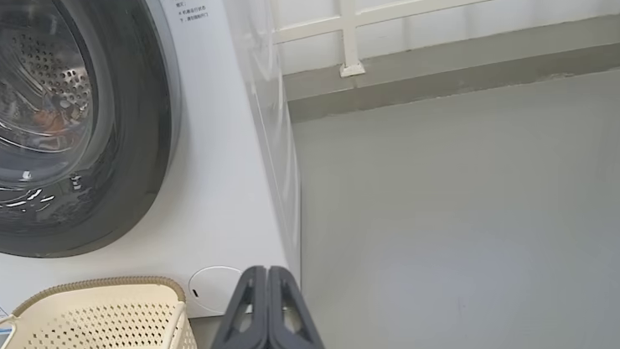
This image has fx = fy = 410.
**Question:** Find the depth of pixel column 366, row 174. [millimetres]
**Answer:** About 960 millimetres.

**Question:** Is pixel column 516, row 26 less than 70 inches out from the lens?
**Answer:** Yes.

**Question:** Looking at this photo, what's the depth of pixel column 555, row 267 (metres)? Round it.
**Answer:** About 0.65 metres.

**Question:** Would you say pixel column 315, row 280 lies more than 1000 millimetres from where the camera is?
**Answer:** No.

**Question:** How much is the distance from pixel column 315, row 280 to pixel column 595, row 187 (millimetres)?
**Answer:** About 533 millimetres.

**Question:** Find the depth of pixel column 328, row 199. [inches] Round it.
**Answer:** About 35 inches.

